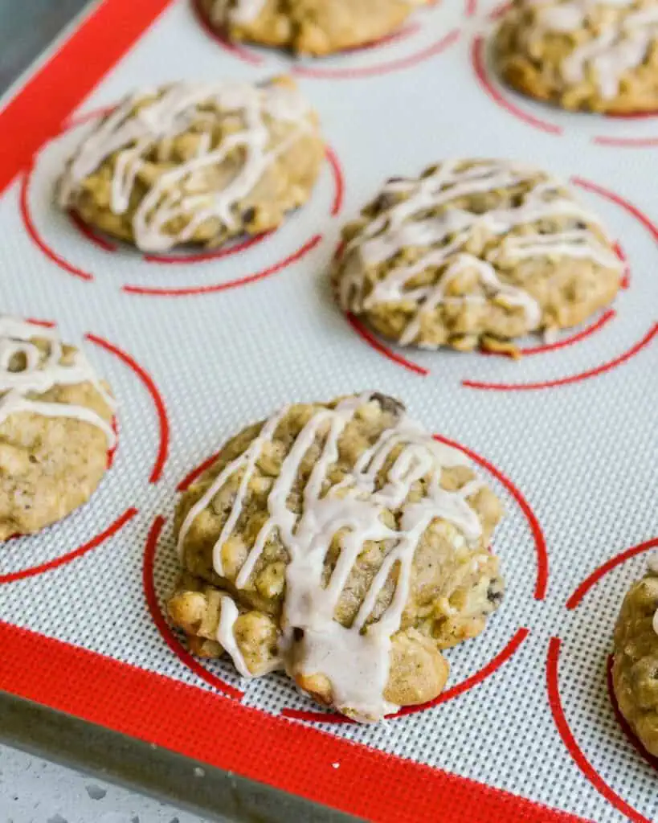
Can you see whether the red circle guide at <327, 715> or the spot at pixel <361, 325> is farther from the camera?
The spot at pixel <361, 325>.
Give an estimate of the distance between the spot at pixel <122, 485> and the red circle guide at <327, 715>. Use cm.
7.1 centimetres.
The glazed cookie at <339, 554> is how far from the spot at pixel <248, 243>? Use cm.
11.1 centimetres.
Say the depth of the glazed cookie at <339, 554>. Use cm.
32.4 centimetres.
